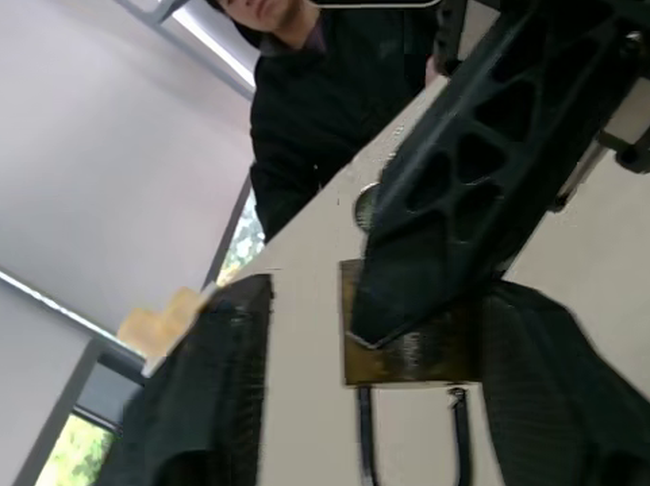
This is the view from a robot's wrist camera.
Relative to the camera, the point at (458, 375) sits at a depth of 0.093 m.
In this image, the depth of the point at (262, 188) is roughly 1.010 m.
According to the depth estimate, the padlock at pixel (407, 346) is 0.093 m from the camera.
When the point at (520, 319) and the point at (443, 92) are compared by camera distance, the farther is the point at (443, 92).
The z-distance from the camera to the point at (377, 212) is 0.092 m.
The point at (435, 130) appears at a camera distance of 0.092 m.
